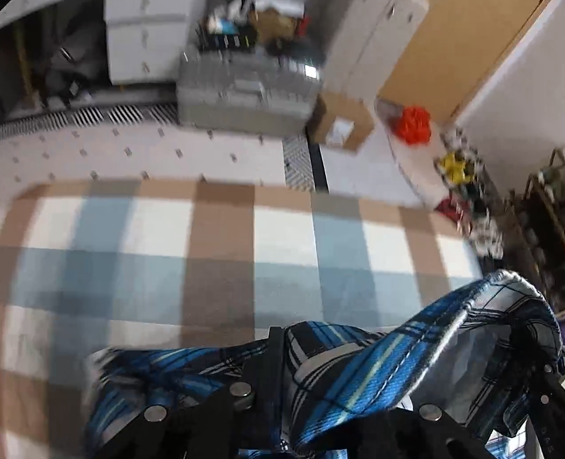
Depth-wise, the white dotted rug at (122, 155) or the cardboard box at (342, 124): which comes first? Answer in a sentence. Checking the white dotted rug at (122, 155) against the cardboard box at (342, 124), the one with less depth is the white dotted rug.
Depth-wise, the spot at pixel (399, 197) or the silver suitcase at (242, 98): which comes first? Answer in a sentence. Checking the spot at pixel (399, 197) against the silver suitcase at (242, 98), the one with less depth is the silver suitcase at (242, 98).
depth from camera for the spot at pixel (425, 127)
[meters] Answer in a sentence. In this image, the depth of the spot at pixel (425, 127) is roughly 1.303 m.
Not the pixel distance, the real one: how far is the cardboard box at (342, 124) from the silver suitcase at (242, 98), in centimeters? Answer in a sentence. A string stretched from the cardboard box at (342, 124) to the silver suitcase at (242, 98) would measure 40.8 cm.
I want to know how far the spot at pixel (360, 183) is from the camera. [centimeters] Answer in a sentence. From where the picture was taken, the spot at pixel (360, 183) is about 103.7 cm away.
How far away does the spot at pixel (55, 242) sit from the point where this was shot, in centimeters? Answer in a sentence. The camera sees the spot at pixel (55, 242) at a depth of 23.0 cm.
